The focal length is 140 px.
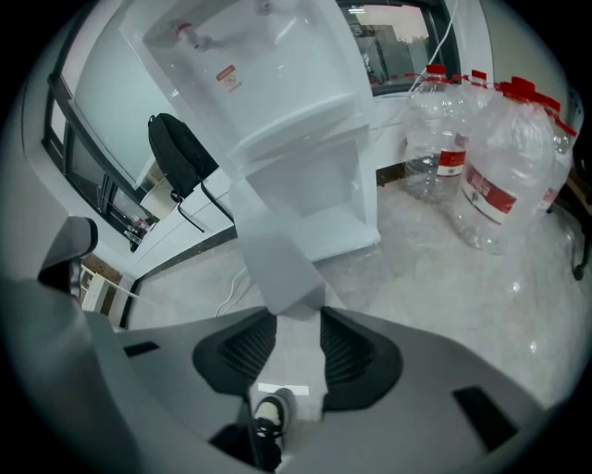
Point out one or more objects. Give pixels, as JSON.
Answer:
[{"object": "white water dispenser", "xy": [269, 75]}]

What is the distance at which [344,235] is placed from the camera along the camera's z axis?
48.3 cm

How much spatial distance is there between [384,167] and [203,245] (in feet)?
4.062

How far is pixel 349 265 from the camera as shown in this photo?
0.474 metres

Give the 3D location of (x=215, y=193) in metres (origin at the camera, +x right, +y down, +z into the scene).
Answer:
(-0.416, -0.225, 0.622)

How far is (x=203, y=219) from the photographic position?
74.0cm

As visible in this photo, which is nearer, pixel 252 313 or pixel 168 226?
pixel 252 313

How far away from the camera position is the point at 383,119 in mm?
405

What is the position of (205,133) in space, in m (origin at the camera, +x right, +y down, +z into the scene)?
(-0.157, -0.176, 0.177)

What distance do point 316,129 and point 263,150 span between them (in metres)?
0.090

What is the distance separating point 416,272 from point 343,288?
24.9cm

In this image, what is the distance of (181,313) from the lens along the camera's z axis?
0.666 metres

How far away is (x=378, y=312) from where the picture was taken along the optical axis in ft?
1.155

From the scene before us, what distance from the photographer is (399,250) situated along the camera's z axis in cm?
42.8

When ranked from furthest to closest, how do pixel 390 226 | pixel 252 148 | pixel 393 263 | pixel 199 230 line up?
pixel 199 230
pixel 390 226
pixel 393 263
pixel 252 148

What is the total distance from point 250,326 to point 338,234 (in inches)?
18.16

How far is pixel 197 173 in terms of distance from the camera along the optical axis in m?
0.570

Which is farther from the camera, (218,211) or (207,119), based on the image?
(218,211)
